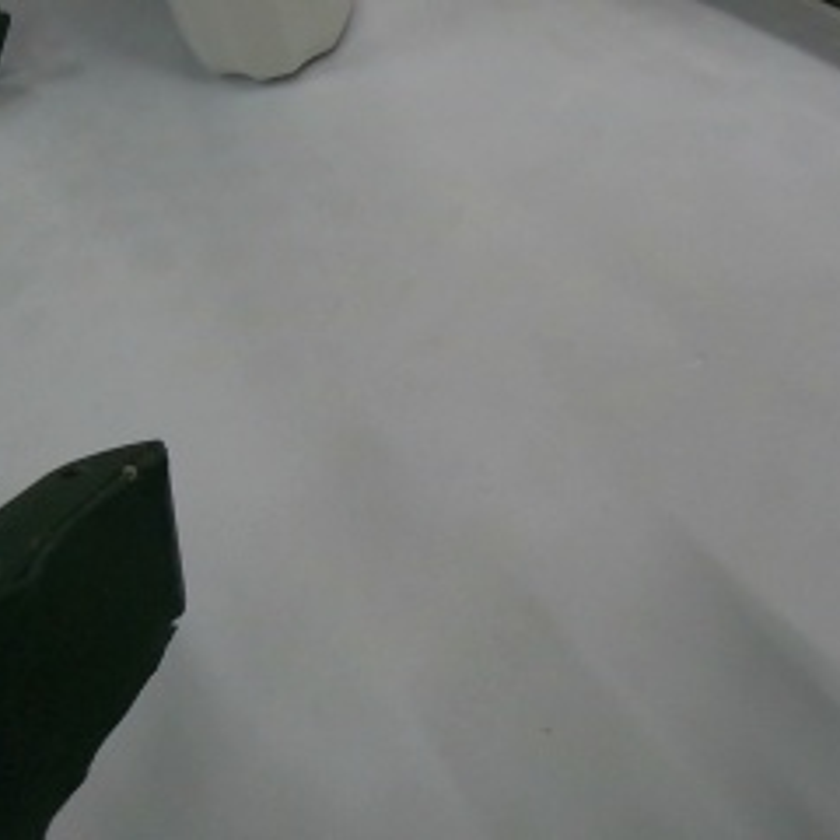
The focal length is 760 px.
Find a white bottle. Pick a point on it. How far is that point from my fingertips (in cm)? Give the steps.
Where the fingertips would meet: pixel (545, 463), depth ≈ 11.2 cm
White bottle: pixel (257, 40), depth ≈ 21.3 cm
Ahead = object depth - fingertip depth = 21.3 - 11.2 = 10.1 cm
Right of the fingertips ≈ -7.3 cm
Down from the fingertips ≈ -11.3 cm
Distance = √(ahead² + right² + down²) = √(10.1² + (-7.3)² + (-11.3)²) = 16.8 cm
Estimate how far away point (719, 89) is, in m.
0.202
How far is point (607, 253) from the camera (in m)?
0.174
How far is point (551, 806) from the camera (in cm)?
11.4
